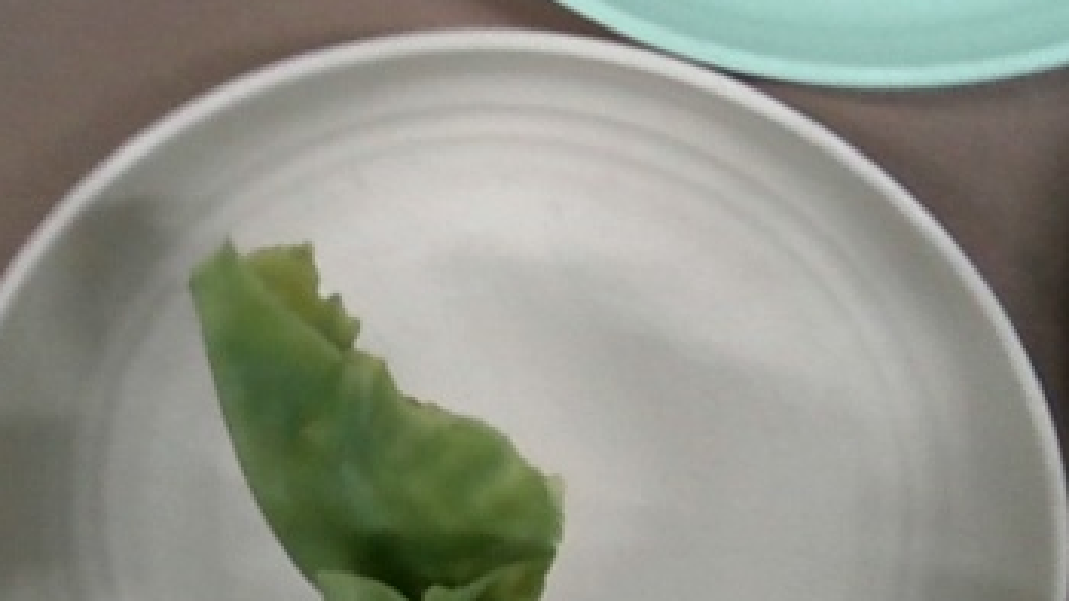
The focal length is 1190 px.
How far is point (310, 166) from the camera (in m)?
0.199
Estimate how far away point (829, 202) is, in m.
0.190
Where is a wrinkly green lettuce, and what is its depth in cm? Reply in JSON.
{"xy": [413, 514], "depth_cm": 13.5}
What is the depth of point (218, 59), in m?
0.207
